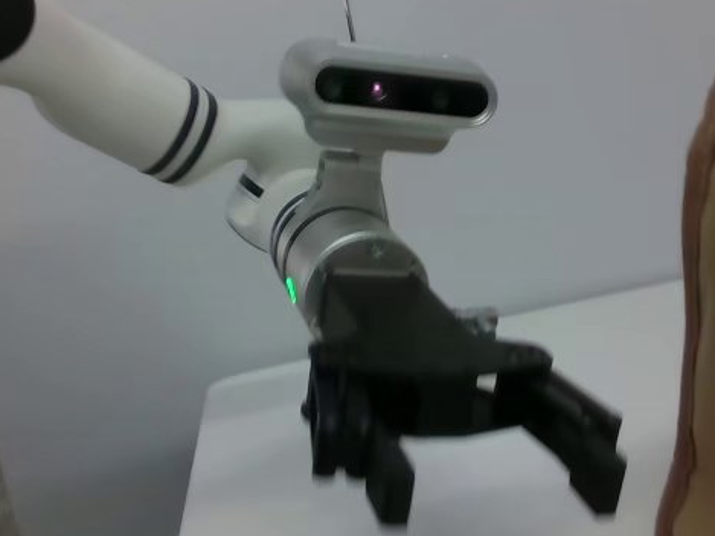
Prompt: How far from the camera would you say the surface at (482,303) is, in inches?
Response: It's 33.7 inches away.

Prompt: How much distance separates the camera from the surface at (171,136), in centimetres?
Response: Depth: 51.6 centimetres.

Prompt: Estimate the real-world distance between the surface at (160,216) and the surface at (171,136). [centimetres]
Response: My estimate is 34.6 centimetres.

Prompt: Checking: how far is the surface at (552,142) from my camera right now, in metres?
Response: I'd say 0.835 metres.

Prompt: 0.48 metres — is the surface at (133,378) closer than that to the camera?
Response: No

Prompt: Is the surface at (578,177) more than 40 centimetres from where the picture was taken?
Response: Yes

